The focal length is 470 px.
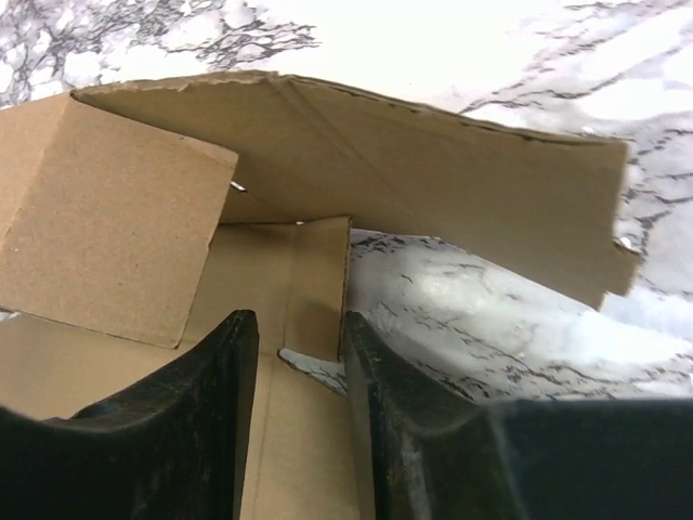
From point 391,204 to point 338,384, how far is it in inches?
2.67

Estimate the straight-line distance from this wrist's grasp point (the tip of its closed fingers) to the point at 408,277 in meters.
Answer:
0.039

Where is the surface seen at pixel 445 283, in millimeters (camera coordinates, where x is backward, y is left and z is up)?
(-152, -31, -7)

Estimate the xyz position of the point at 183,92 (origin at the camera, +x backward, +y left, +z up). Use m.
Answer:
(-0.090, 0.032, 0.033)

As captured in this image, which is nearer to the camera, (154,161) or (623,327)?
(154,161)

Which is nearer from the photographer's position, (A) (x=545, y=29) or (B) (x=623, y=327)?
(B) (x=623, y=327)

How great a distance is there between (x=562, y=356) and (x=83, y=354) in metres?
0.204

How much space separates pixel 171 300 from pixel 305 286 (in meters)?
0.070

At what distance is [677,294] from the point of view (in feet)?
0.413

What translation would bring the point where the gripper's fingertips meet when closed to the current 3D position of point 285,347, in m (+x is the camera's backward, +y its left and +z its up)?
(-0.022, 0.007, -0.012)

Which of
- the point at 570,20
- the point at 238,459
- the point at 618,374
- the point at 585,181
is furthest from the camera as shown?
the point at 570,20

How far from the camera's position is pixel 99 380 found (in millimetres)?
208

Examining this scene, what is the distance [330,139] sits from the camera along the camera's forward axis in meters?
0.098

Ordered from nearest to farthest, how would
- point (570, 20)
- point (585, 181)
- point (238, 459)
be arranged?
point (585, 181), point (238, 459), point (570, 20)

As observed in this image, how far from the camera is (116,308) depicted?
3.77 inches

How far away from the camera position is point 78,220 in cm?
9.6

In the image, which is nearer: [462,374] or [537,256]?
[537,256]

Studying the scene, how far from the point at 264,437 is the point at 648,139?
0.154m

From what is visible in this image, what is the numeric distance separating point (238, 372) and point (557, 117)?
12.0 centimetres

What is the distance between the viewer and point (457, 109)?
6.36 inches

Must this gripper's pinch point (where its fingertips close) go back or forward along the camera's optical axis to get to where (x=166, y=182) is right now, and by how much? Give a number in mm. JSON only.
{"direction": "back", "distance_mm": 43}

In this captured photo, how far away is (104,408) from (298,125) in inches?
2.46

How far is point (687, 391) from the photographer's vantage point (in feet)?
0.397

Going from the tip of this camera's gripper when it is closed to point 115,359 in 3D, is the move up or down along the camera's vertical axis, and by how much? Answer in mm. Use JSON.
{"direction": "down", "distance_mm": 25}

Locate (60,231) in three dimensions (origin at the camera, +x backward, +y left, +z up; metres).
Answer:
(-0.094, 0.060, 0.006)

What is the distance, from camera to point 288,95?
8.4 centimetres

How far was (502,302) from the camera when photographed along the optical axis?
0.471 feet
